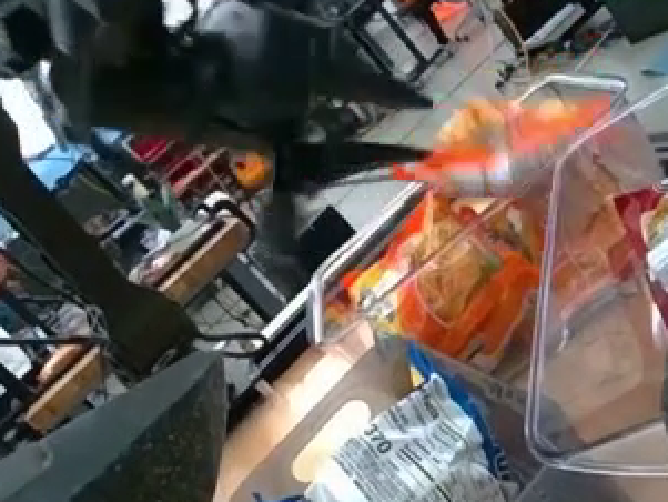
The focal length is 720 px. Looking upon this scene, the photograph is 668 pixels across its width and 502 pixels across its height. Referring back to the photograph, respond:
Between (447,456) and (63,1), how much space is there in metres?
0.289

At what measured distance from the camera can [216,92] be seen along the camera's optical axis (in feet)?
1.290

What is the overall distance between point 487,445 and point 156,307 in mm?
530

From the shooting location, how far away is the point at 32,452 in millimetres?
72

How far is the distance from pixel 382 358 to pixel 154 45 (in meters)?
0.228

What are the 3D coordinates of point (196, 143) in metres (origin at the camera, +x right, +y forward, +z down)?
(-0.078, 0.416, -0.062)

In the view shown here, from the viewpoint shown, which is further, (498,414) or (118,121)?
(118,121)

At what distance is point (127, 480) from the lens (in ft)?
0.235

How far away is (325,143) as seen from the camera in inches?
16.59

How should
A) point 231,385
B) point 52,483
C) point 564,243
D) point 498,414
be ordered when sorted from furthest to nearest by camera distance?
1. point 231,385
2. point 564,243
3. point 498,414
4. point 52,483

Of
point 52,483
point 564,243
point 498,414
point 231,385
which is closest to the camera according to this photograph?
point 52,483

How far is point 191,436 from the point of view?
89 millimetres

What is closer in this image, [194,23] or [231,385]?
[194,23]

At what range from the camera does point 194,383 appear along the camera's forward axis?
0.295 ft

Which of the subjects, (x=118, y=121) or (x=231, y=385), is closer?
(x=118, y=121)

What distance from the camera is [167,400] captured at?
84 millimetres

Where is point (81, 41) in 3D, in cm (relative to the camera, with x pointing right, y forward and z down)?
(-13.0, 37.8, -10.8)

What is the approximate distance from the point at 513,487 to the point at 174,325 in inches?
21.44

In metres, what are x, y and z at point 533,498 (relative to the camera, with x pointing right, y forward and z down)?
(0.070, 0.246, 0.087)

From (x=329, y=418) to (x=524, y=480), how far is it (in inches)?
8.15

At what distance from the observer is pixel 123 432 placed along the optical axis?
0.076 meters

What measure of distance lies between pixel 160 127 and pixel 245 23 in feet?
0.250

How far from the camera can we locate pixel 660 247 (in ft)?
1.064
